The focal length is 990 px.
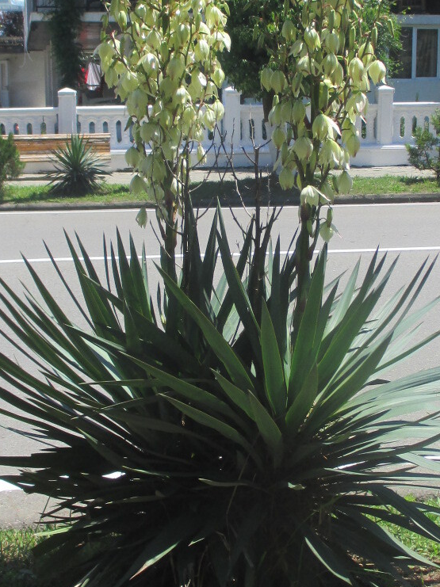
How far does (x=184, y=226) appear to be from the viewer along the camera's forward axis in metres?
3.33

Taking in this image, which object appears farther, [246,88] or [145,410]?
[246,88]

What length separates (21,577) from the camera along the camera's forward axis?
3.48 meters

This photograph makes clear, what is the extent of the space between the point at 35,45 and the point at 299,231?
95.9 feet

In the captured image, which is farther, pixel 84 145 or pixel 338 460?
pixel 84 145

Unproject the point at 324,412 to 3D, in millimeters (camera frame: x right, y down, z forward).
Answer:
(301, 342, 2858)

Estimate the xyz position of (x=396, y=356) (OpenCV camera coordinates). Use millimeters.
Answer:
(583, 210, 3287)

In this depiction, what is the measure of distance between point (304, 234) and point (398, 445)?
0.70m

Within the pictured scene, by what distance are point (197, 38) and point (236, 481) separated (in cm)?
138

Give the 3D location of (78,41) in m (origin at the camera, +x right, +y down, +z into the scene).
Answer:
(-3.82, -6.82, 26.75)

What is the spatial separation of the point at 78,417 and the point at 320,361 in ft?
2.49

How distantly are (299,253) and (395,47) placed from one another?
14721 mm

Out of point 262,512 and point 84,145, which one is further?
point 84,145

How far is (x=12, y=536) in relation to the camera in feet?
12.9

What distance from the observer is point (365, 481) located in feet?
9.46

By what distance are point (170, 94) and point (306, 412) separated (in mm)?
1082

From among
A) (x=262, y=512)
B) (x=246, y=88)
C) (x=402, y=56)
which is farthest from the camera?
(x=402, y=56)

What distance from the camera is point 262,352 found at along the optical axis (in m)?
2.75

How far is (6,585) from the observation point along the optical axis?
3.41 metres

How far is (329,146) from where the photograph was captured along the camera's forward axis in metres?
2.96

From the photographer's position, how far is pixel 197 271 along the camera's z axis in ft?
10.5

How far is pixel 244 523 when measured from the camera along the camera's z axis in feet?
9.03

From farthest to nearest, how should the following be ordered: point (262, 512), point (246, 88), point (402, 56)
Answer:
1. point (402, 56)
2. point (246, 88)
3. point (262, 512)
